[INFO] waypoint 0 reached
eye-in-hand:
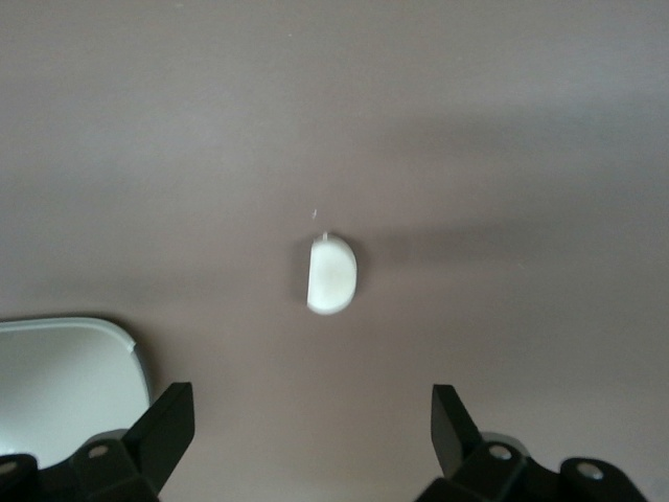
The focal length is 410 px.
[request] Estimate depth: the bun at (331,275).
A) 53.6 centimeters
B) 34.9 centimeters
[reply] B) 34.9 centimeters
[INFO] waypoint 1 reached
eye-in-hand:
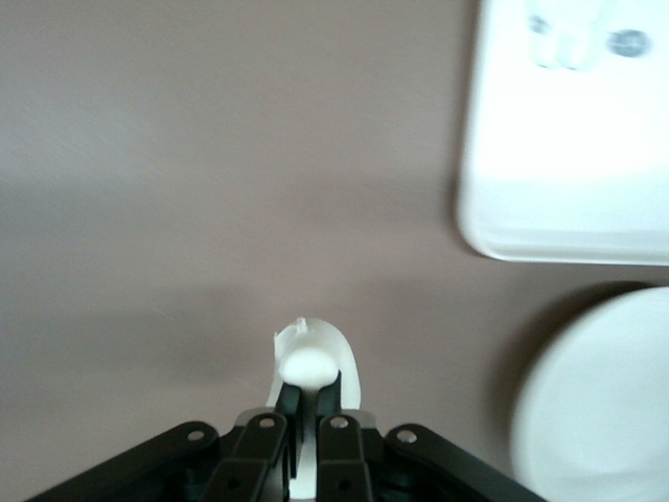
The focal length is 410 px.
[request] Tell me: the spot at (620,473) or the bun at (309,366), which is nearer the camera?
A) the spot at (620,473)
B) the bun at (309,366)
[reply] B) the bun at (309,366)
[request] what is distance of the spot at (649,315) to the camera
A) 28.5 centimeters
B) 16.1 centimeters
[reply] A) 28.5 centimeters
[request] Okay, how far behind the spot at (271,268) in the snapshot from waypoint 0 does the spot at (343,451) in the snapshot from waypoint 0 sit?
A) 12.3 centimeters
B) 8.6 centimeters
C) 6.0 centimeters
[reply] C) 6.0 centimeters
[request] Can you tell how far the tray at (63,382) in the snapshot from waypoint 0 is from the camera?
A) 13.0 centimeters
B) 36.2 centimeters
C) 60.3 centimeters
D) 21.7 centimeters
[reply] B) 36.2 centimeters
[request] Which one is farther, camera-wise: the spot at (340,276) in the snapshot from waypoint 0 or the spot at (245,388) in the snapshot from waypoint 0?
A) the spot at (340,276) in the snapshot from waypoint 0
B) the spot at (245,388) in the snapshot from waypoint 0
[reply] B) the spot at (245,388) in the snapshot from waypoint 0
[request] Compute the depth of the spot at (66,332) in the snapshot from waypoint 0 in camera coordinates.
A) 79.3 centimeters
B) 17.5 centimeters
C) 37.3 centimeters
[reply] C) 37.3 centimeters
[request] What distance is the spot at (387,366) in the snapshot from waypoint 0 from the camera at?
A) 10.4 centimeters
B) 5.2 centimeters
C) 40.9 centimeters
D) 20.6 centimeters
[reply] C) 40.9 centimeters
